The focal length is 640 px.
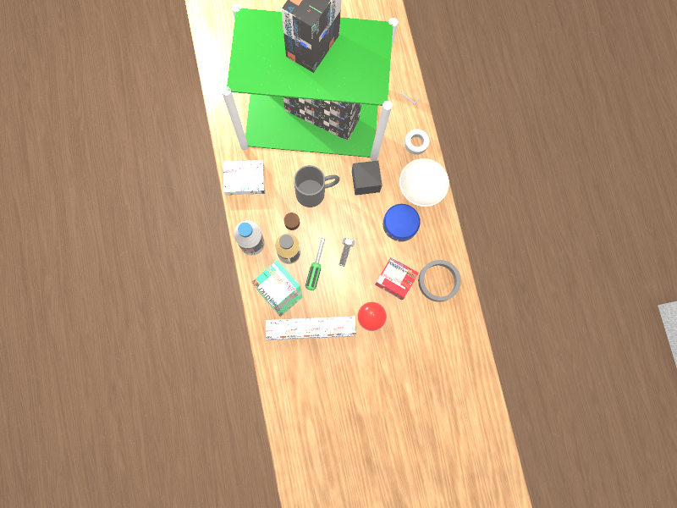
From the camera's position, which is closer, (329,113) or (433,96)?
(329,113)

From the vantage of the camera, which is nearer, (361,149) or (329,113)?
(329,113)

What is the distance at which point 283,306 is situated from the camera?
1.357 m

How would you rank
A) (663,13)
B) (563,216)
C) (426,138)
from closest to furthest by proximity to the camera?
1. (426,138)
2. (563,216)
3. (663,13)

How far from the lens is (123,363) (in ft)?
7.028

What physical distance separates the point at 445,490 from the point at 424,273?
1.579 ft

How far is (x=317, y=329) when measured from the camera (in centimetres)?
143.0

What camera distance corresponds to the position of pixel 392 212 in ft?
4.883

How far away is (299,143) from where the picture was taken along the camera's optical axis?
1.543m

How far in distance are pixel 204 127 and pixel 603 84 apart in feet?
4.853

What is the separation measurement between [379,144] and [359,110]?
0.109 meters

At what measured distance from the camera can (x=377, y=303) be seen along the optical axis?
4.726ft

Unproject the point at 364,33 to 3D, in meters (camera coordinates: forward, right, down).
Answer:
(1.269, 0.051, -0.436)

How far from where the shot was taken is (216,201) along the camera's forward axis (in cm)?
225.3

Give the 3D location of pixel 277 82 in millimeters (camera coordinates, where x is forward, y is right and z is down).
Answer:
(1245, -119, -333)

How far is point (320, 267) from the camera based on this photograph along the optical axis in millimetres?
1477

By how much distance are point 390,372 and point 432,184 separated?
454mm
